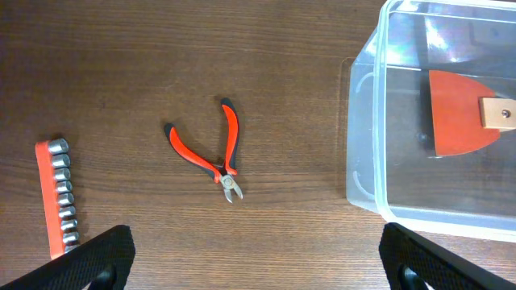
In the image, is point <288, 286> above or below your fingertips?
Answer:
In the image, point <288, 286> is below the fingertips.
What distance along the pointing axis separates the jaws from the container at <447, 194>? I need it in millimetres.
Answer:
About 160 millimetres, forward only.
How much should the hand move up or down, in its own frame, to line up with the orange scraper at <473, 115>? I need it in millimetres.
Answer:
Go 27 millimetres down.
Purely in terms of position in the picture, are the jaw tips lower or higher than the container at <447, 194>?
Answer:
The jaw tips are lower in the picture.
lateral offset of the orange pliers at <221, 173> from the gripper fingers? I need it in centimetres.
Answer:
About 3.9 centimetres to the left.
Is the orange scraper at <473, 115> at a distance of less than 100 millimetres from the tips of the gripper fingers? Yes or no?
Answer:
no
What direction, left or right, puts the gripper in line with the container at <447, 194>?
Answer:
The answer is right.
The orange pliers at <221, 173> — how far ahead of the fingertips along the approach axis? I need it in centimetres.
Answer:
Roughly 16.3 centimetres ahead of the tips.
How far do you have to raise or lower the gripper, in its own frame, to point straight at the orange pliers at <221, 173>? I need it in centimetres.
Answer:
You'd move 7.5 centimetres down.
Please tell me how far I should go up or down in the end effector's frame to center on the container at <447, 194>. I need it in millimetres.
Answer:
Go 100 millimetres down.
